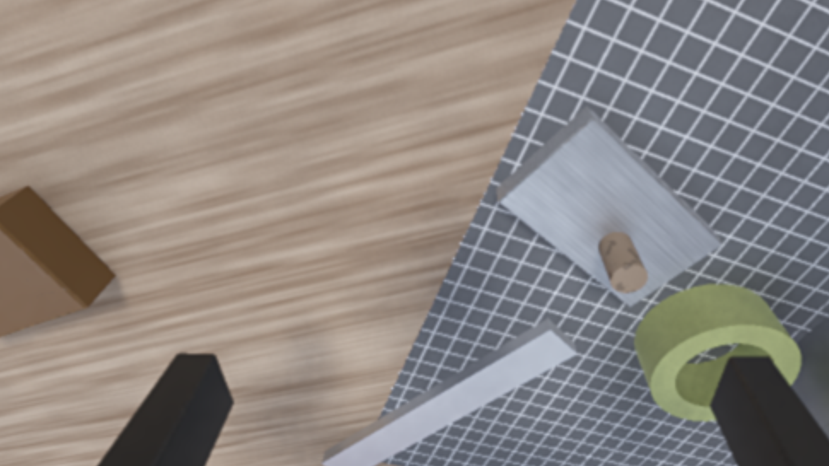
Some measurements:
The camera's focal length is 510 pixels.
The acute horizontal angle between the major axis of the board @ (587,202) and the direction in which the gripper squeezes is 43 degrees.
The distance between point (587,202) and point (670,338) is 5.8 cm.
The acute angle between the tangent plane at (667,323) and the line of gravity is 0 degrees.
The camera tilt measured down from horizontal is 54 degrees.
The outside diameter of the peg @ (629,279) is 1.0 cm.
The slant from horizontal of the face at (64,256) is 90 degrees.
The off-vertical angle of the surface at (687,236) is 90 degrees.
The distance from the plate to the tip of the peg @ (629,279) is 1.5 cm.
